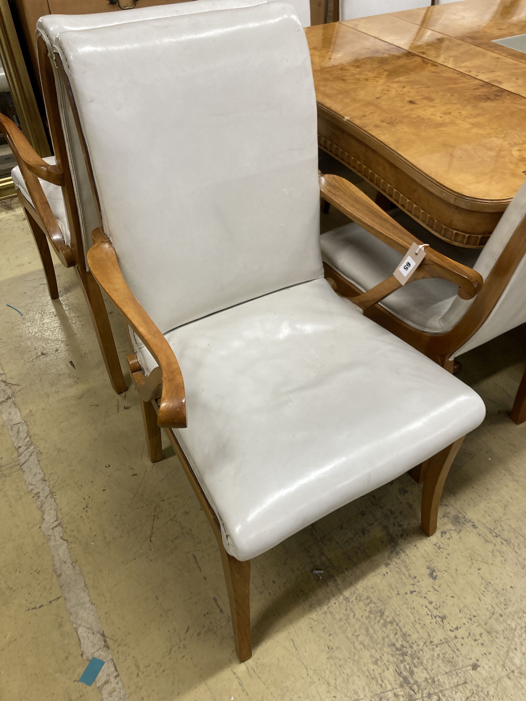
I'm about to grab the auction lot tag. How wide is it in cm?
about 3.3 centimetres
Does the chair rear leg at (102, 329) measure less than 8 centimetres from side to side?
yes
How wide must the gripper open to fit around the chair front leg at (238, 601) in cm?
about 3.7 centimetres
Need the auction lot tag's length. Use cm.
about 8.5 centimetres
How wide does the chair seat cushion at (306, 411) measure in cm?
about 52.5 centimetres
Give the depth of the chair front leg at (238, 601) relative to the camera. Use cm.
about 109.6 centimetres
